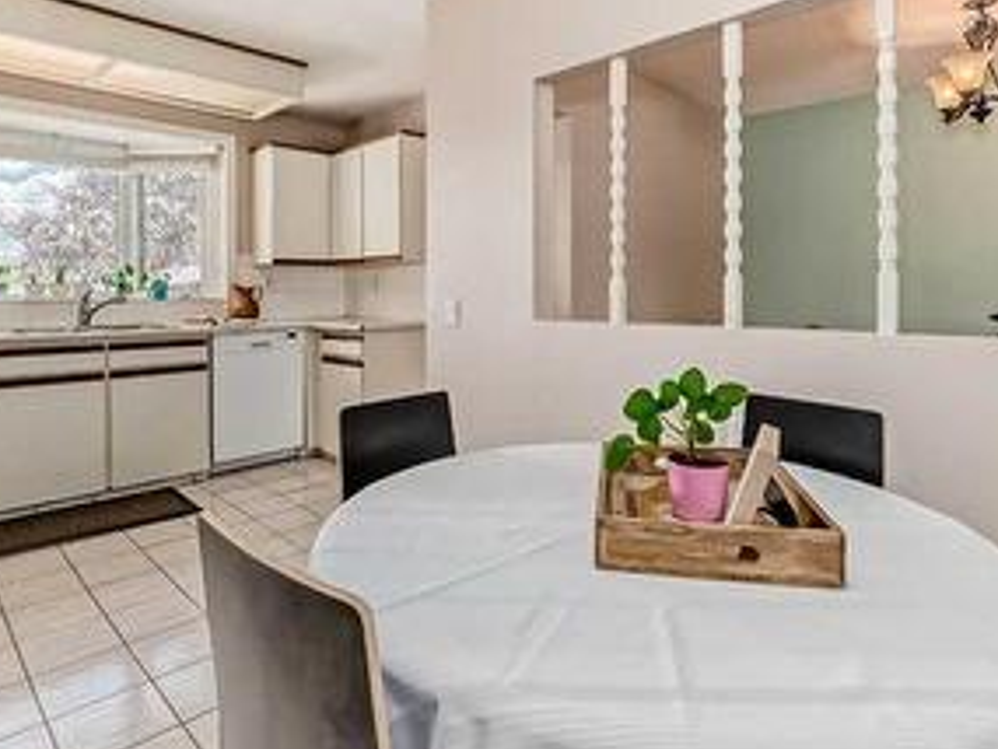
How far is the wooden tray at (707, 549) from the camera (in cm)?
97.5
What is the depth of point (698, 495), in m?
1.120
